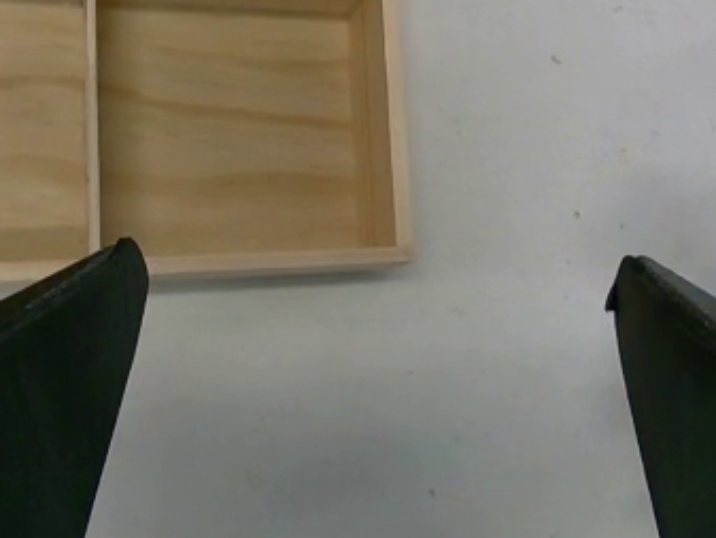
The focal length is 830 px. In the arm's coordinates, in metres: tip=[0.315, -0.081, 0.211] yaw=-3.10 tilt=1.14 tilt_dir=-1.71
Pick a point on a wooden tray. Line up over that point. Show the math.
Wooden tray: pixel (389, 39)
Going straight down, the gripper lands at: (216, 318)
Offset right in the image ≈ 0.054 m
Offset up in the image ≈ 0.108 m
Image right, in the arm's axes = (cos(yaw), sin(yaw)) = (cos(-3.10), sin(-3.10)) = (-0.999, -0.042)
Image up, in the arm's axes = (-sin(yaw), cos(yaw)) = (0.042, -0.999)
Move = offset right * image right + offset up * image up = 0.054 * (-0.999, -0.042) + 0.108 * (0.042, -0.999) = (-0.049, -0.110) m
New position = tip + move = (0.315, -0.081) + (-0.049, -0.110) = (0.266, -0.191) m
Distance to move = sqrt((-0.049)^2 + (-0.110)^2) = 0.120 m
Lined up to begin with (within 0.02 m)? 0.120 >= 0.02, so no
